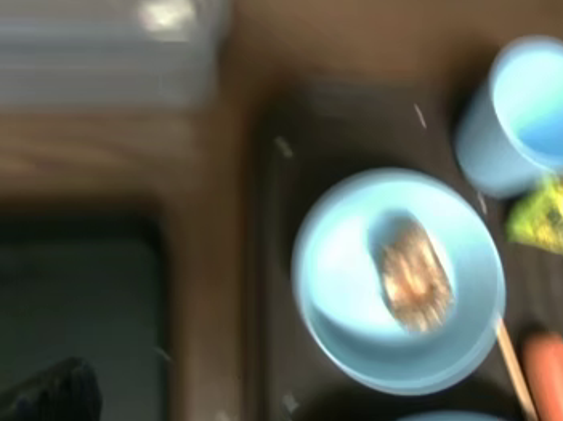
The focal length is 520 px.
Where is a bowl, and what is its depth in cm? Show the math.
Location: (405, 362)
Endpoints: (317, 340), (481, 223)
Span in the image = √((481 − 317)² + (340 − 223)²) = 201 px
Actual span ≈ 11.8 cm
Depth = focal length × actual span ÷ span in the image = 520 × 11.8 ÷ 201 = 30.5 cm
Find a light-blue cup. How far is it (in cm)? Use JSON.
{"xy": [538, 124], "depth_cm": 34.5}
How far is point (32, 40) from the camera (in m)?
0.26
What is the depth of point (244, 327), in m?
0.32
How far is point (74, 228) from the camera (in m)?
0.31
